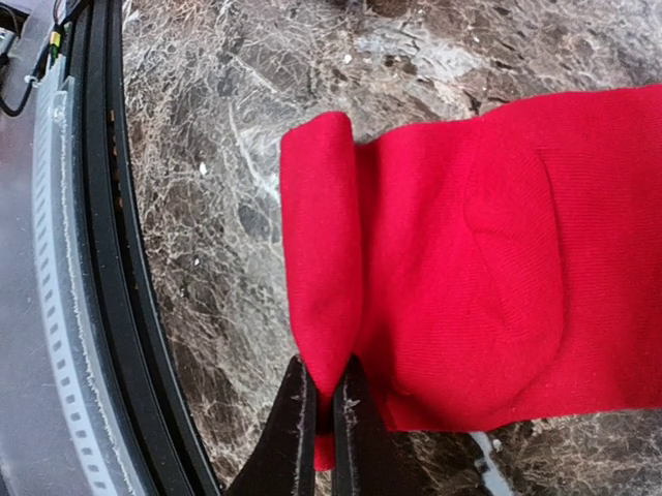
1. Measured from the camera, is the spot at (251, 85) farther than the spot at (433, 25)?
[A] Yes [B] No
[A] Yes
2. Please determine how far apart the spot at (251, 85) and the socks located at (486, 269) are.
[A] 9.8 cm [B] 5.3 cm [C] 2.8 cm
[A] 9.8 cm
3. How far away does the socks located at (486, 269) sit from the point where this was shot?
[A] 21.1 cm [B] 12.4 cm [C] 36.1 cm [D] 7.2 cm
[D] 7.2 cm
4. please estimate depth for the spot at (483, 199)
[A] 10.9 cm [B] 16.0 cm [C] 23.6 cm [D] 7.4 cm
[D] 7.4 cm
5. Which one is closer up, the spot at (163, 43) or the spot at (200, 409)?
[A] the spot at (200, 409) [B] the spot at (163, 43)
[A] the spot at (200, 409)
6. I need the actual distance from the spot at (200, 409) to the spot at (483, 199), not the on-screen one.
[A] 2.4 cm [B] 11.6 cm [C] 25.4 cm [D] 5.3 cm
[B] 11.6 cm
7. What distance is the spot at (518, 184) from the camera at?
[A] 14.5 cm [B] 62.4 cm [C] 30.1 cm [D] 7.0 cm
[D] 7.0 cm
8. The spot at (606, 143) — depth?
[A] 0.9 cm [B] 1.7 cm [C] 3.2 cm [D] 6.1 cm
[D] 6.1 cm
